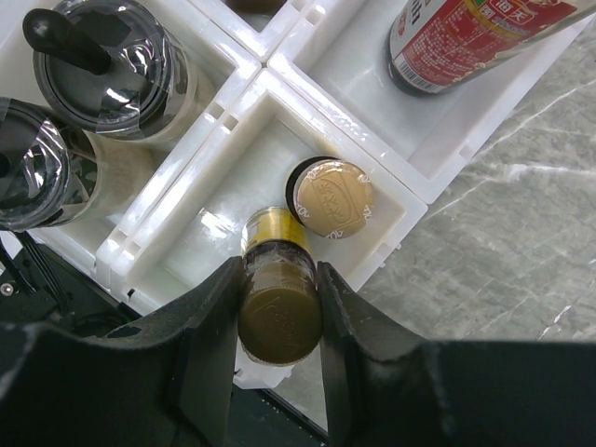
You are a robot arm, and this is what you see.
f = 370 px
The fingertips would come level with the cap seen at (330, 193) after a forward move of 0.3 inches.
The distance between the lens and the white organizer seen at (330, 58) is 10.5 inches.
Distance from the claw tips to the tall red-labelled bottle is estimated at 5.4 inches.
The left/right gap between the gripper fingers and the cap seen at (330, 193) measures 0.7 inches right.
